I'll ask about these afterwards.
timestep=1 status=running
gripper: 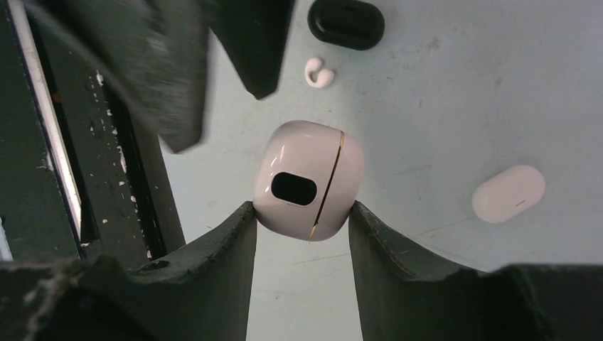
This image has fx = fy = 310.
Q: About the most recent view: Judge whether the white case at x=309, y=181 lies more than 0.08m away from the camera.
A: Yes
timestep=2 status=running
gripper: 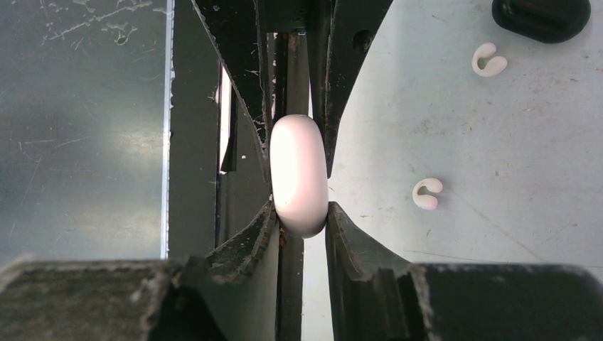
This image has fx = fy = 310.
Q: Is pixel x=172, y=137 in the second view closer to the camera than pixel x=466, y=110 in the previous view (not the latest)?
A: No
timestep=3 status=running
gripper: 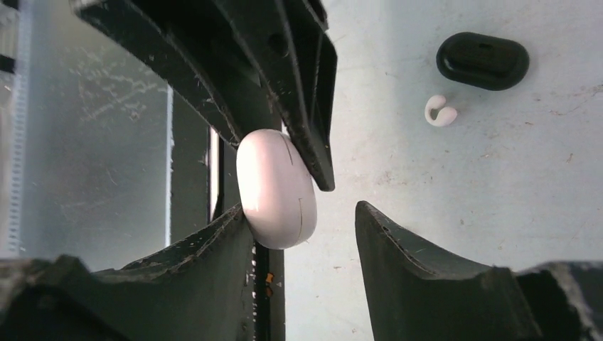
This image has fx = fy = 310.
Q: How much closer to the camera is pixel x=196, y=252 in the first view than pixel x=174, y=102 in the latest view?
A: 0.301m
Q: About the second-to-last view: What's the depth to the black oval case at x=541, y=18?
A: 0.230m
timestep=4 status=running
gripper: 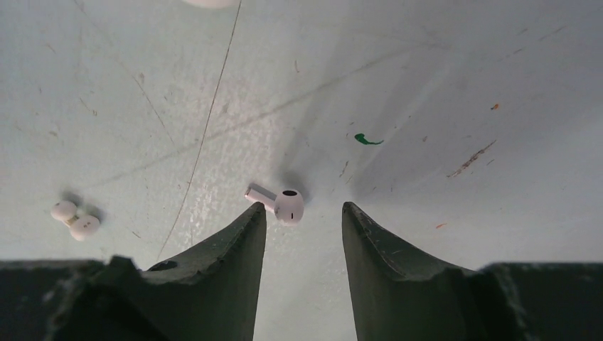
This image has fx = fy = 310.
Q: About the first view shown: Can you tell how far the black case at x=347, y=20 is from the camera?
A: 0.253m
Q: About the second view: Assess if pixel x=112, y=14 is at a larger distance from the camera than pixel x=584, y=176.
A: Yes
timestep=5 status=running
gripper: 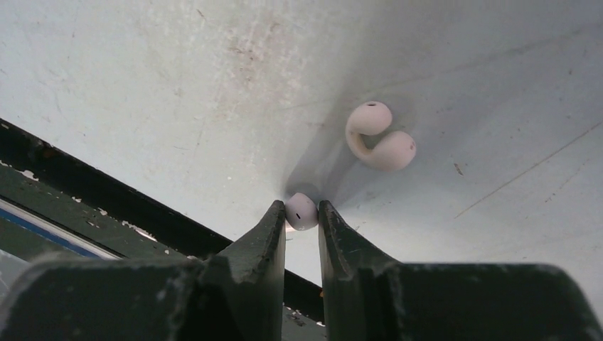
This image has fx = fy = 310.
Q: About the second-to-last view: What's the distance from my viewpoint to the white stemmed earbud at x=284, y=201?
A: 0.152m
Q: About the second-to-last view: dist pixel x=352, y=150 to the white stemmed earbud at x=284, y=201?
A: 0.042m
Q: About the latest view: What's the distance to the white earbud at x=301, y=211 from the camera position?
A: 0.142m
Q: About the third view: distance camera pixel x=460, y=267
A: 0.069m
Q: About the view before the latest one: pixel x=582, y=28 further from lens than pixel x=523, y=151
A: No
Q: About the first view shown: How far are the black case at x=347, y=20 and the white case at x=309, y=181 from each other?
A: 0.186m
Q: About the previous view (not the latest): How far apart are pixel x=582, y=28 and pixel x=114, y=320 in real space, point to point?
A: 0.149m
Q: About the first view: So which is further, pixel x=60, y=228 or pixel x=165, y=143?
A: Pixel x=60, y=228
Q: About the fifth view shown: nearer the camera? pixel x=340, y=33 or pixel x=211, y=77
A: Pixel x=340, y=33
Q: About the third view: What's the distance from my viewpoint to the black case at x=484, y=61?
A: 0.235m
